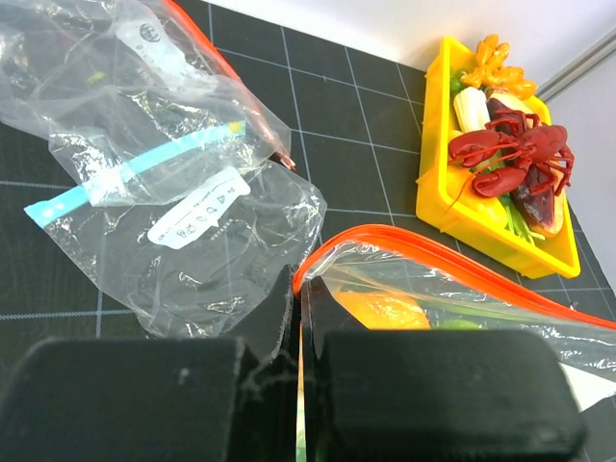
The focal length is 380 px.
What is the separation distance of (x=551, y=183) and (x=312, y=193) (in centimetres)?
35.5

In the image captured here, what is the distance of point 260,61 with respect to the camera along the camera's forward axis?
0.488 meters

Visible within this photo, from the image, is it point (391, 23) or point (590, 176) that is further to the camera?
point (590, 176)

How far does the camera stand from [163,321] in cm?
29.5

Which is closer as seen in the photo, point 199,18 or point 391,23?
point 199,18

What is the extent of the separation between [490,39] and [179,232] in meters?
0.596

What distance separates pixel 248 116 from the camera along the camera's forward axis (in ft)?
1.316

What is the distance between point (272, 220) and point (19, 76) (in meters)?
0.226

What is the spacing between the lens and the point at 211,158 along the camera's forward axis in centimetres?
35.9

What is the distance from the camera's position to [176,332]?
29.6 cm

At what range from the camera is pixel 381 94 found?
57.8 cm

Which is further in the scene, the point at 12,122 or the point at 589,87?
the point at 589,87

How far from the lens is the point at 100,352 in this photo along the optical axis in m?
0.034

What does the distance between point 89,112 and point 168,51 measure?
16.3cm

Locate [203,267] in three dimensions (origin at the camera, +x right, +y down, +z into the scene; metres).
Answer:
(-0.090, 0.029, 0.323)

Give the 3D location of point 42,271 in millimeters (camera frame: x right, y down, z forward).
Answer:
(-199, 29, 279)

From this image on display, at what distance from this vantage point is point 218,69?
1.398ft
